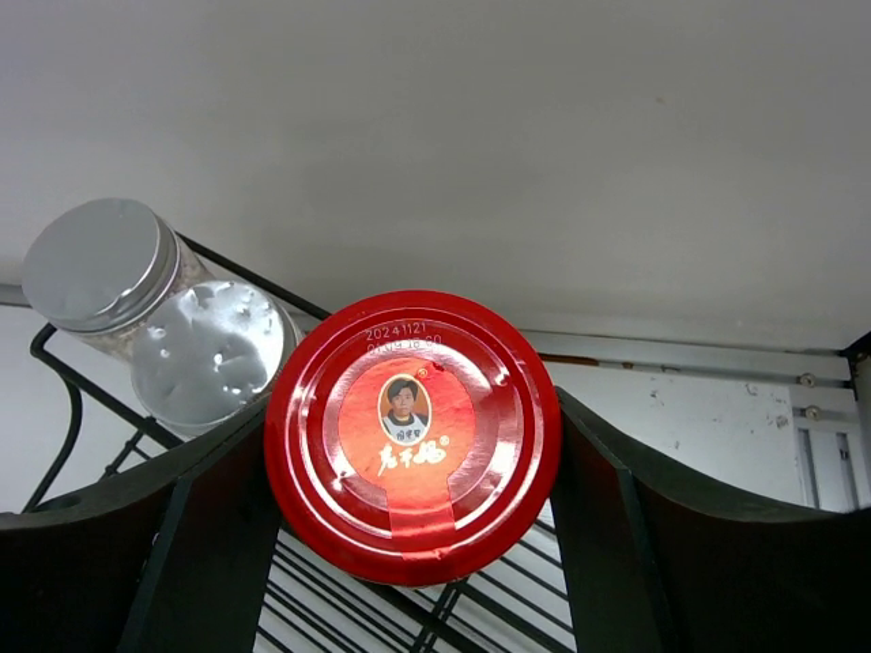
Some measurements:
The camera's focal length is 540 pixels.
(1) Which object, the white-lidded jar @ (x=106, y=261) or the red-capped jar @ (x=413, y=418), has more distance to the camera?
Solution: white-lidded jar
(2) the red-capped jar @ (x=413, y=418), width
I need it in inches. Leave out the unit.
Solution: 2.4
